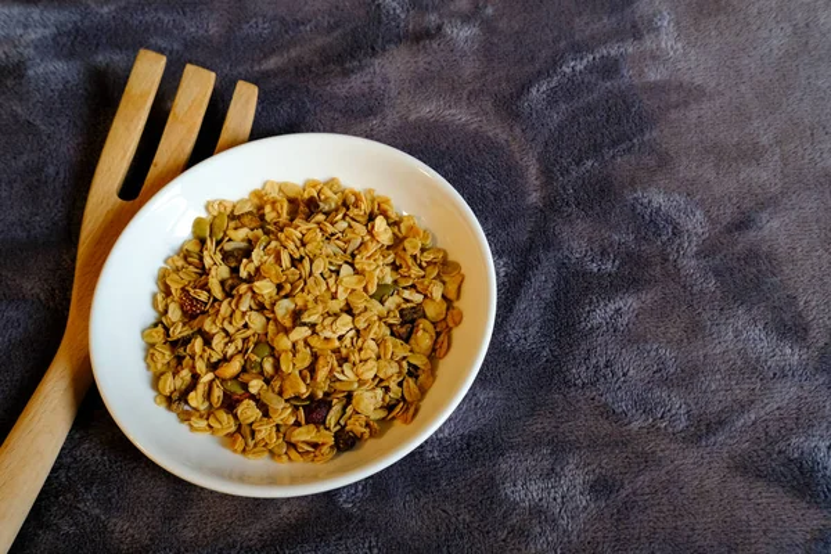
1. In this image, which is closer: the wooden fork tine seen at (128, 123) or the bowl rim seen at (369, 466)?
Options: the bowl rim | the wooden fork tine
the bowl rim
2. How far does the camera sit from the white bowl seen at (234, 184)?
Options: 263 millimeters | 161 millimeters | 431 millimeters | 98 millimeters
431 millimeters
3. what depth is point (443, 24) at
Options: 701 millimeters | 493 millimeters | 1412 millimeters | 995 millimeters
493 millimeters
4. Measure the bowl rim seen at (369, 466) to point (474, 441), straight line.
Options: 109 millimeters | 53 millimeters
53 millimeters
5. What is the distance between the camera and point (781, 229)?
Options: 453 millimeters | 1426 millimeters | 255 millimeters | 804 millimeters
453 millimeters
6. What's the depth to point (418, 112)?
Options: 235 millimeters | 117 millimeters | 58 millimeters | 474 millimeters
474 millimeters
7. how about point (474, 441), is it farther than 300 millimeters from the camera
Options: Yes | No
Yes
